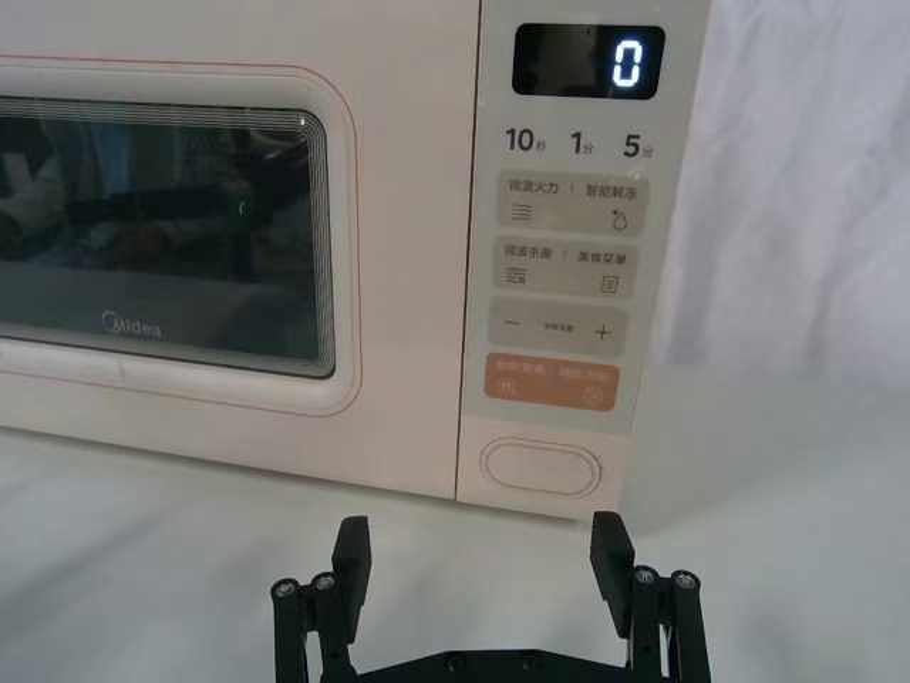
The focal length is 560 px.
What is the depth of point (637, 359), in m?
0.237
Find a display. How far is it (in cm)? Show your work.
Pixel: (563, 60)
Edges: (514, 57), (659, 64)
Span in the image = sqrt((659 - 514)^2 + (64 - 57)^2) = 145 px
True span ≈ 5.1 cm
Depth = focal length * true span / span in the image = 560 * 5.1 / 145 = 19.7 cm
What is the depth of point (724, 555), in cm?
28.0
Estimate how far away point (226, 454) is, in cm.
30.8
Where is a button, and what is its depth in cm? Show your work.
Pixel: (529, 466)
Edges: (481, 460), (601, 475)
Span in the image = sqrt((601 - 481)^2 + (475 - 460)^2) = 121 px
True span ≈ 5.7 cm
Depth = focal length * true span / span in the image = 560 * 5.7 / 121 = 26.4 cm
